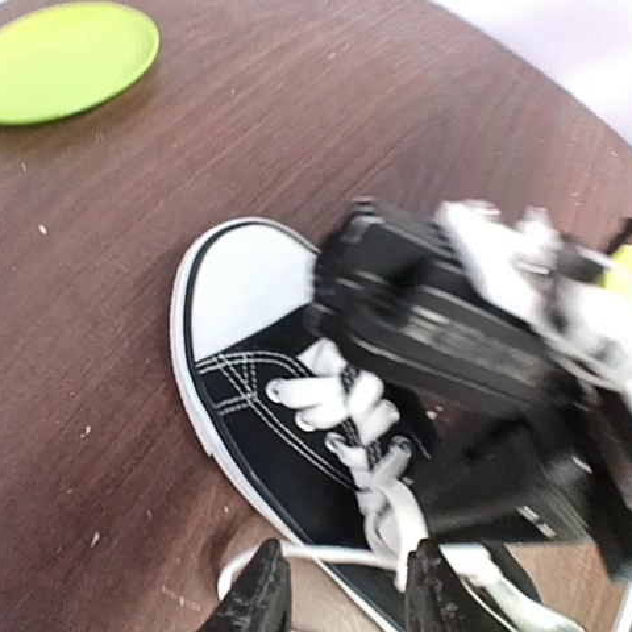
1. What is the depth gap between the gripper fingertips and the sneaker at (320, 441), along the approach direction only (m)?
About 0.078 m
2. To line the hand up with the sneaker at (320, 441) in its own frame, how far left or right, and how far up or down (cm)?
1.1 cm to the left, then 2.7 cm down
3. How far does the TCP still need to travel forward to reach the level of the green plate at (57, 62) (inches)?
About 9.1 in
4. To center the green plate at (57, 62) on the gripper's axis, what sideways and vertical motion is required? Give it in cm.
21.2 cm to the left, then 16.6 cm up
